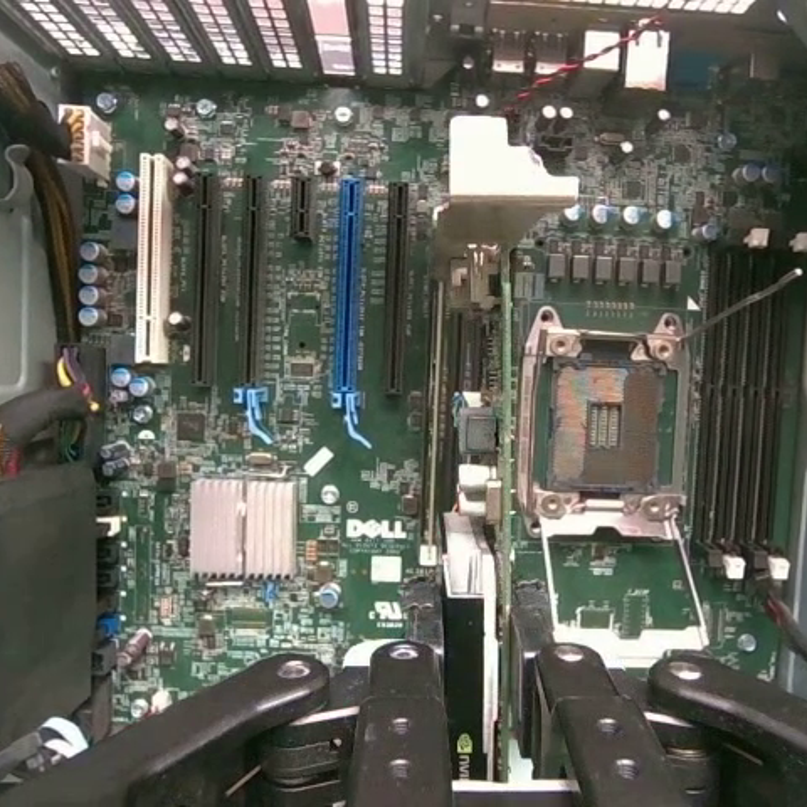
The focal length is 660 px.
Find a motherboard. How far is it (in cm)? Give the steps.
Location: (330, 402)
Endpoints: (110, 400), (794, 400)
Size in pixels = 794 - 110 = 684 px
True size ≈ 30.3 cm
Distance from the camera = focal length × true size / size in pixels = 660 × 30.3 / 684 = 29.2 cm
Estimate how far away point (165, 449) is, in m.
0.288
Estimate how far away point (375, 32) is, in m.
0.239
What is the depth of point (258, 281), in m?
0.279
